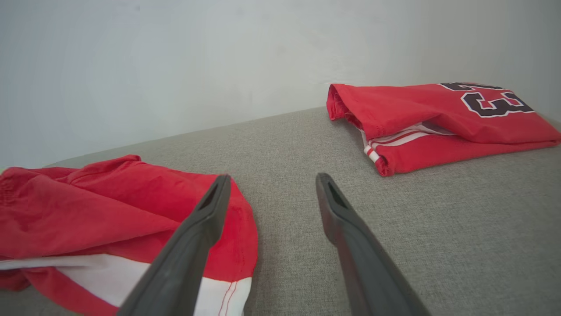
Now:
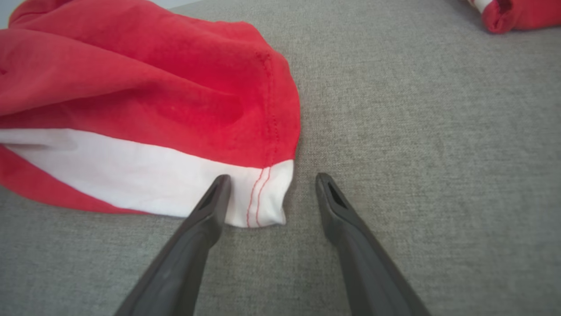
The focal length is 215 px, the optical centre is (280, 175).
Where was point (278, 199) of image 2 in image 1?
[240, 307]
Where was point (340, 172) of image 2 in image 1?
[282, 285]
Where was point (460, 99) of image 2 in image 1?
hidden
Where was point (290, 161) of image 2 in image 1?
[250, 278]
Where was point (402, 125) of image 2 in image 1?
[322, 249]
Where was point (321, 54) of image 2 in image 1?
[277, 194]
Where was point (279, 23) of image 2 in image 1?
[253, 165]
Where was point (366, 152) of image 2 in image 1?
[299, 269]
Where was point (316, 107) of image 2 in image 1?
[271, 235]
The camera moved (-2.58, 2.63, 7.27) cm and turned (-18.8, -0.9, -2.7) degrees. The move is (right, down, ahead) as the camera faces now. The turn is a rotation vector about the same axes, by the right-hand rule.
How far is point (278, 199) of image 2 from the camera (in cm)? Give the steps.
Same point in image 1: (240, 307)
Lens distortion: small
Without the rotation = (240, 307) rotated by (18.8, 0.9, 2.7) degrees = (244, 222)
Parallax in x = 244 - 278 = -34 px
Pixels from centre = 244 - 280 = -36 px
Depth = (focal length · move right - pixels from centre · move ahead) / parallax = (215 · (-2.58) - (-36) · 7.27) / (-34) = (-554.7 - (-261.72)) / (-34) = -292.98 / (-34) = 8.6 cm
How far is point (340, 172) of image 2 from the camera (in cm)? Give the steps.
Same point in image 1: (282, 285)
Lens distortion: small
Without the rotation = (282, 285) rotated by (18.8, 0.9, 2.7) degrees = (282, 206)
Parallax in x = 282 - 340 = -58 px
Pixels from centre = 282 - 280 = 2 px
Depth = (focal length · move right - pixels from centre · move ahead) / parallax = (215 · (-2.58) - 2 · 7.27) / (-58) = (-554.7 - 14.54) / (-58) = -569.24 / (-58) = 9.8 cm
